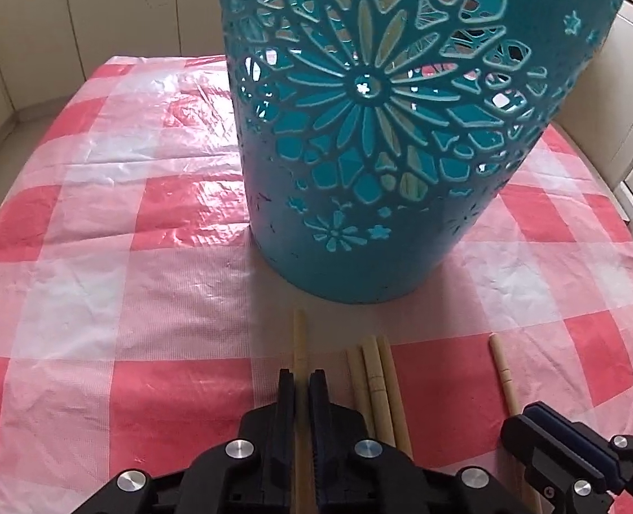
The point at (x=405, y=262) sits 5 inches from the camera.
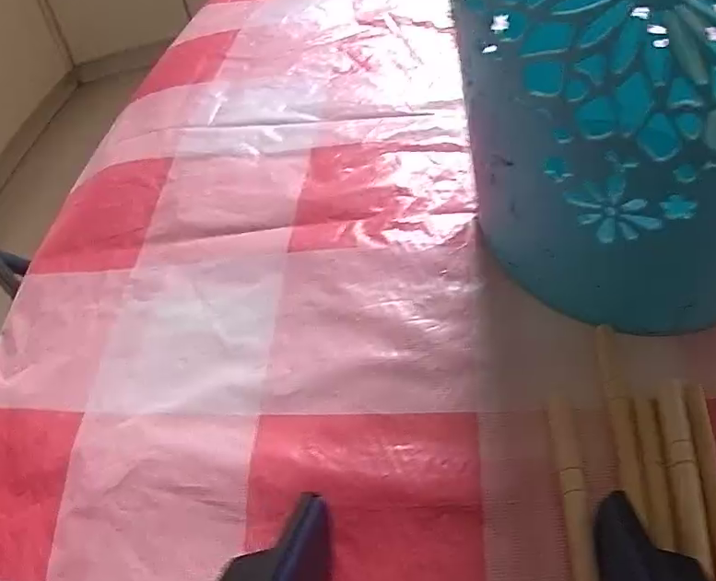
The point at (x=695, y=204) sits 4 inches from the camera.
